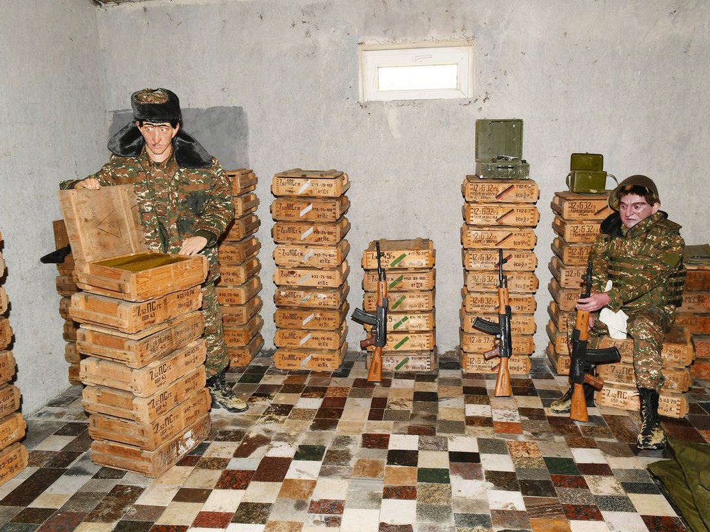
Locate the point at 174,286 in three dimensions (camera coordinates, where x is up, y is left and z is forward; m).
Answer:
(-0.16, 1.40, 4.37)

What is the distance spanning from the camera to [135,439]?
4329mm

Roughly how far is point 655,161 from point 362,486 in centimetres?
478

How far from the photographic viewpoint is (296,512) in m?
3.92

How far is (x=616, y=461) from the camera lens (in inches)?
173

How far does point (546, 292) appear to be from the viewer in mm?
6611

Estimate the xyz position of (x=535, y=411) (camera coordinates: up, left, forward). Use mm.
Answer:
(-1390, -1731, 5275)

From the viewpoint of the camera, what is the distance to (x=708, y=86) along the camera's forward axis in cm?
593

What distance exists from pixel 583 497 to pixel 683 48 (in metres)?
4.83

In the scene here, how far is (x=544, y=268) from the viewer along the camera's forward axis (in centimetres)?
658

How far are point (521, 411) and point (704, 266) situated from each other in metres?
2.55

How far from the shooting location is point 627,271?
17.0 ft

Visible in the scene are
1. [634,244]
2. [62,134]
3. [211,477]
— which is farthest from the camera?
[62,134]

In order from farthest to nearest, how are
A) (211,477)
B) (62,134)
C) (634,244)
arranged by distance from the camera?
(62,134) → (634,244) → (211,477)

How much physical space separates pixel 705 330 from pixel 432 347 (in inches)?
113

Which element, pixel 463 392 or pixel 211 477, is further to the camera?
pixel 463 392

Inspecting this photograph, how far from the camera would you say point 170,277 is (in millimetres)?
4317

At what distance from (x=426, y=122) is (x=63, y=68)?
400cm

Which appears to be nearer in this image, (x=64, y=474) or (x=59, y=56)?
(x=64, y=474)

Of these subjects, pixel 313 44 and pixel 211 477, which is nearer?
pixel 211 477

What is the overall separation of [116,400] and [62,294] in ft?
7.05

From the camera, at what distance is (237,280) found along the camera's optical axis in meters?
6.39

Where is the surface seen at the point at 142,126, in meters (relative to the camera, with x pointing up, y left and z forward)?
(1.25, 1.90, 5.05)
